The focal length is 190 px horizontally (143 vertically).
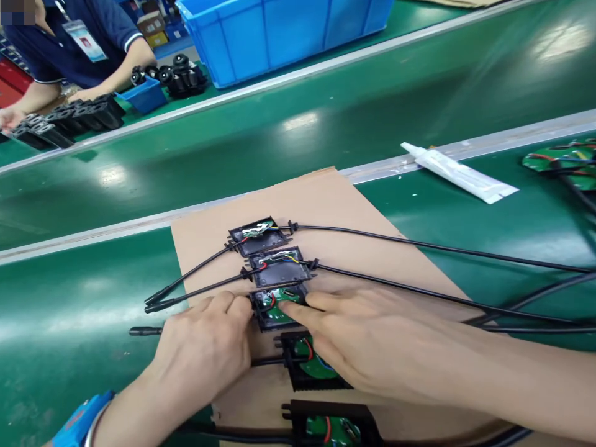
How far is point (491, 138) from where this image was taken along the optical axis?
1.194 feet

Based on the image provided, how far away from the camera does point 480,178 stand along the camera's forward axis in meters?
0.32

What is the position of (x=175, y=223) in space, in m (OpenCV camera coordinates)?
(-0.202, 0.001, 0.280)

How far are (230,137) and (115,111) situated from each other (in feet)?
1.36

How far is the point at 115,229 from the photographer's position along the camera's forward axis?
277 mm

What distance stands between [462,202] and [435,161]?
7.8 cm

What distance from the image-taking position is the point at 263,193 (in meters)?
0.30

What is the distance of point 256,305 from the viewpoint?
8.33 inches

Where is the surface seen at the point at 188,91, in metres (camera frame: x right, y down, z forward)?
(-0.310, -0.511, 0.482)

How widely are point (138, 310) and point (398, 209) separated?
398 mm

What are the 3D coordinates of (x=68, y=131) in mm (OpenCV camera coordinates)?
(-701, -384, 412)

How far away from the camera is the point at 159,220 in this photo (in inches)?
11.20

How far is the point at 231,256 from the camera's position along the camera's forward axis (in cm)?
25.7

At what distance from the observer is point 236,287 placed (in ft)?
0.80

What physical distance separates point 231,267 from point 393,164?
0.31m

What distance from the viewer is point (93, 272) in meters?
0.24

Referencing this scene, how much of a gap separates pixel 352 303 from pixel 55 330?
1.351 ft

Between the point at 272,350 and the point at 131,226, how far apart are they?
0.33m
